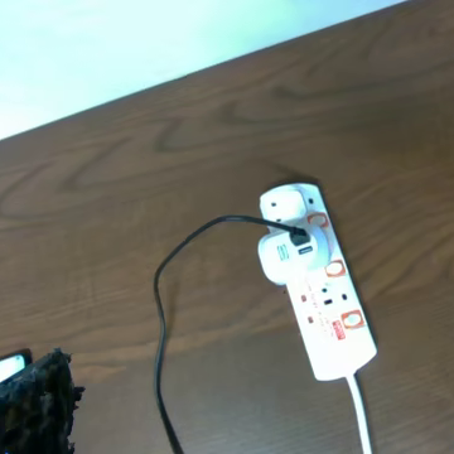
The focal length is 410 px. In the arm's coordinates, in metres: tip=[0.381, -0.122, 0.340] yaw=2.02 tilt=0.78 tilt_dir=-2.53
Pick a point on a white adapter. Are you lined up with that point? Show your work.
White adapter: pixel (302, 260)
Spot straight below the gripper: (315, 372)
Error right in the picture ≈ -0.008 m
Error up in the picture ≈ 0.104 m
Picture right, in the arm's axes = (cos(yaw), sin(yaw)) = (cos(2.02), sin(2.02)) = (-0.434, 0.901)
Picture up, in the arm's axes = (-sin(yaw), cos(yaw)) = (-0.901, -0.434)
Move = error right × picture right + error up × picture up = -0.008 × (-0.434, 0.901) + 0.104 × (-0.901, -0.434) = (-0.090, -0.052) m
Target = tip + move = (0.381, -0.122) + (-0.090, -0.052) = (0.291, -0.174) m
Length of the move = √((-0.090)² + (-0.052)²) = 0.104 m
Lined up (within 0.02 m)? 0.104 ≥ 0.02, so no
